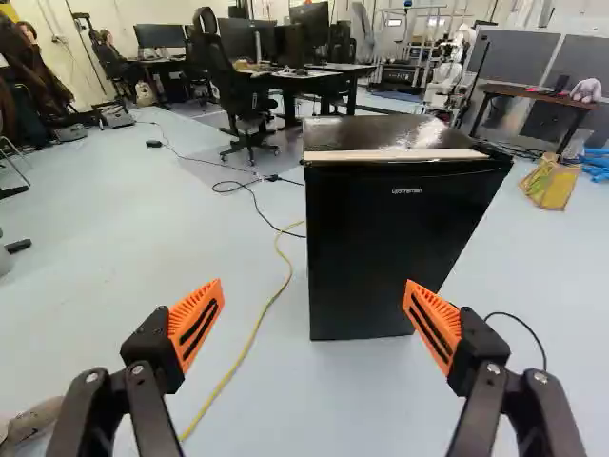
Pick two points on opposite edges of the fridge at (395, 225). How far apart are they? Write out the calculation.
Physical size ≈ 45.4 cm
Opposite edges: (307, 228), (478, 223)
Size in pixels = √((478 − 307)² + (228 − 223)²) = 171 px
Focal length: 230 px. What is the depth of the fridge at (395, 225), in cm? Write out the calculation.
Distance = focal length × physical size ÷ size in pixels = 230 × 45.4 ÷ 171 = 61.1 cm
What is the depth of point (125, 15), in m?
3.910
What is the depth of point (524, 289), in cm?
120.3
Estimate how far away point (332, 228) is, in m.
0.588
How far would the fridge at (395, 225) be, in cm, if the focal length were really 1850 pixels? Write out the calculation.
Distance = focal length × physical size ÷ size in pixels = 1850 × 45.4 ÷ 171 = 491.2 cm
